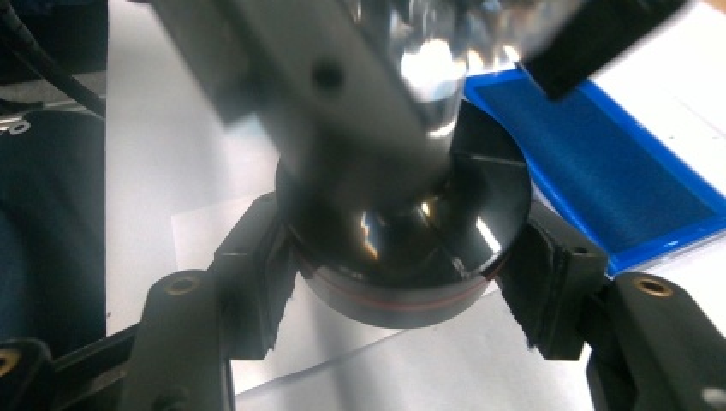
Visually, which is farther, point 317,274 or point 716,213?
point 716,213

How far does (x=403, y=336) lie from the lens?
0.480 ft

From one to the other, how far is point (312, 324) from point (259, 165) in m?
0.088

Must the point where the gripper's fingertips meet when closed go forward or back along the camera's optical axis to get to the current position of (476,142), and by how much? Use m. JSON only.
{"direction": "back", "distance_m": 0.031}

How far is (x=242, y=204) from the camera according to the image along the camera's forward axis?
0.577ft

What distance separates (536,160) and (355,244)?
0.150 m

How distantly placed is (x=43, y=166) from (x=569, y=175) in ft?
0.961

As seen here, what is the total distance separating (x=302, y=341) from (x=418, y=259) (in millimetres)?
90

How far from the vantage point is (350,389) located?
134 mm

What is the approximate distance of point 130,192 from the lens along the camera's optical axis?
17.6 centimetres

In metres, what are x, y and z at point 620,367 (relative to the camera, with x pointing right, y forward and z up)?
(0.044, 0.062, -0.027)

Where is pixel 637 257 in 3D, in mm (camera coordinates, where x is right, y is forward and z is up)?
(118, 158, -23)

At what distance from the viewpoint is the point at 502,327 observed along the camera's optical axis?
151 millimetres

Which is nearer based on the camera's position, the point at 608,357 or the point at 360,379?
the point at 608,357

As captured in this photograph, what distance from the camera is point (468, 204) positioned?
0.075m

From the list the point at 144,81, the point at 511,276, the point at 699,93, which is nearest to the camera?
the point at 511,276

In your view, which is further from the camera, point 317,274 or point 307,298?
point 307,298

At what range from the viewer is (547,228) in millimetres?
78

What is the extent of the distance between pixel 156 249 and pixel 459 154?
0.458 feet

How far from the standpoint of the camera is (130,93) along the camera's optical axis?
8.48 inches

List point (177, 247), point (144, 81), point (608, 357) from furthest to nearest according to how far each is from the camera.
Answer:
point (144, 81), point (177, 247), point (608, 357)

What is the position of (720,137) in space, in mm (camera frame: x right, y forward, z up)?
(223, 231, 42)

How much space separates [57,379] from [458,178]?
77 millimetres

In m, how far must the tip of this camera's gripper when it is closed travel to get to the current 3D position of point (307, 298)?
0.059

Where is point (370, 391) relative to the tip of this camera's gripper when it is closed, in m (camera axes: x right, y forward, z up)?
(-0.006, 0.022, -0.061)

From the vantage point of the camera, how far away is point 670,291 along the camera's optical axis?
0.210 ft

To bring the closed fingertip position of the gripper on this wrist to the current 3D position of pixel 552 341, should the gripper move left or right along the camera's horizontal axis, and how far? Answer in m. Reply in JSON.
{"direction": "right", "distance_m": 0.029}
